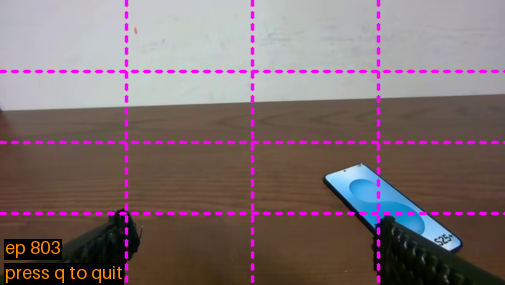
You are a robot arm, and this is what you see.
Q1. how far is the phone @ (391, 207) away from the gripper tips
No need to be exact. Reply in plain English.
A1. It's 11 inches.

